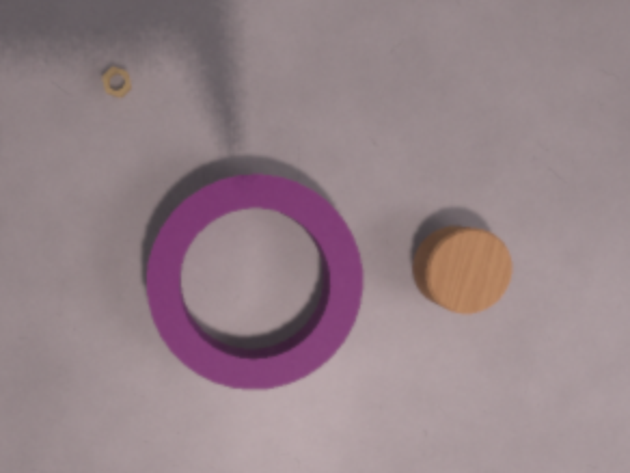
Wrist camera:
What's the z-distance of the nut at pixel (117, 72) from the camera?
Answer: around 0.340 m
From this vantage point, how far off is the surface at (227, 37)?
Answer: around 0.355 m
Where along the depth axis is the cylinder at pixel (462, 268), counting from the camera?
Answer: around 0.353 m
